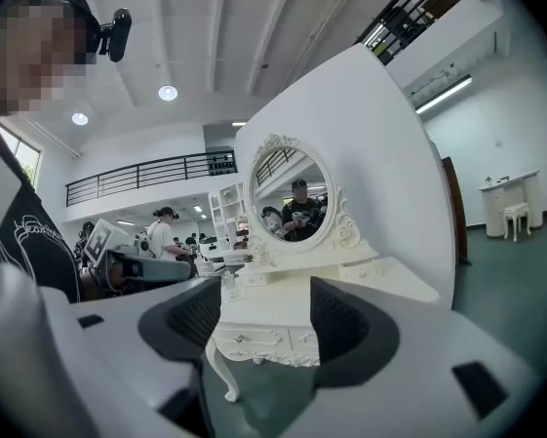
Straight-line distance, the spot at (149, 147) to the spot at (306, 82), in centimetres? 514
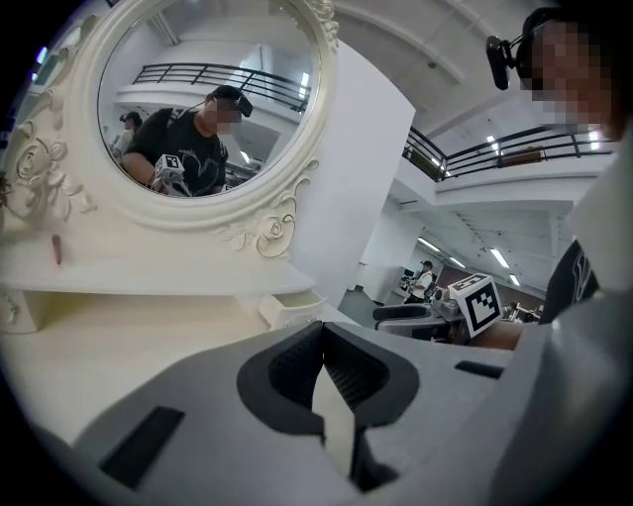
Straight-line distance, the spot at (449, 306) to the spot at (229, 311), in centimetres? 40
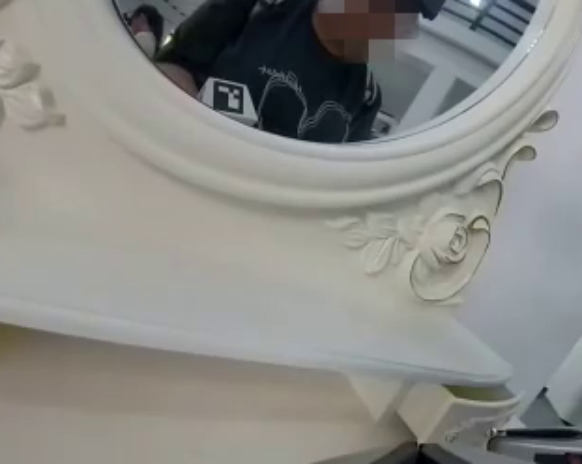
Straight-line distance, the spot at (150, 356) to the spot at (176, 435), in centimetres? 7
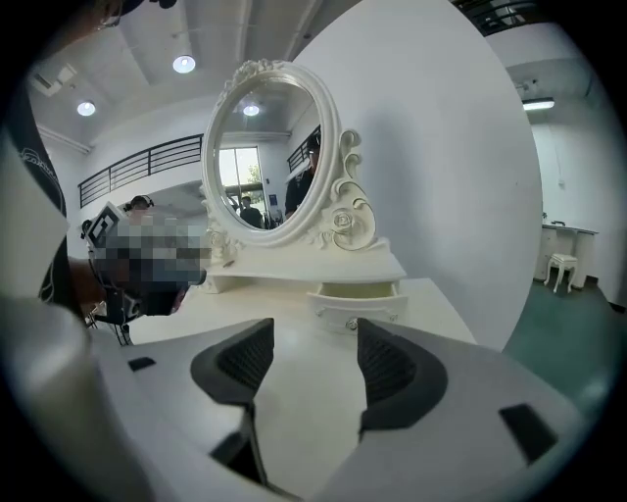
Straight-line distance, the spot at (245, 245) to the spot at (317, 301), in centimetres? 38
